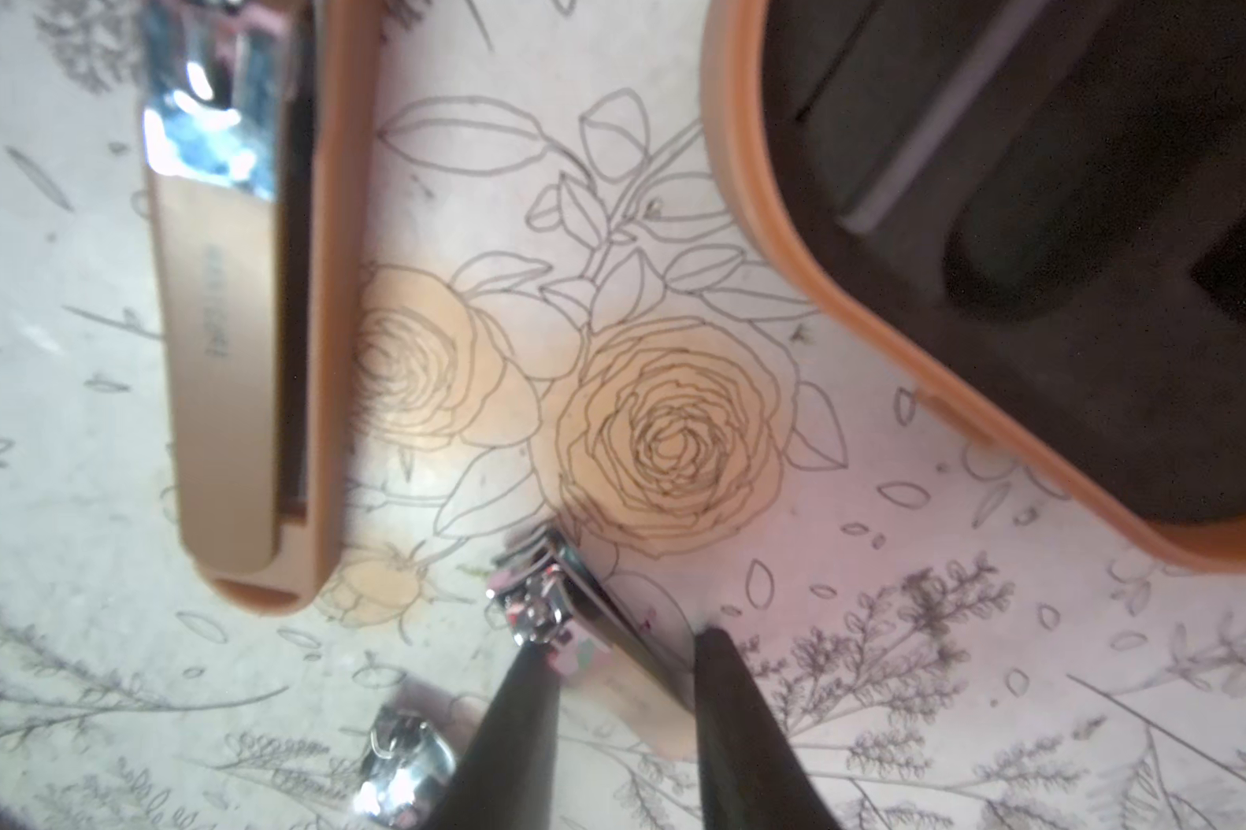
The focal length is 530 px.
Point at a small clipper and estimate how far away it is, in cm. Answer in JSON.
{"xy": [561, 610], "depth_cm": 8.7}
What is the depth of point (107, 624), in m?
0.094
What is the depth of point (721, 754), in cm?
7.3
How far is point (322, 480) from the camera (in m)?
0.076
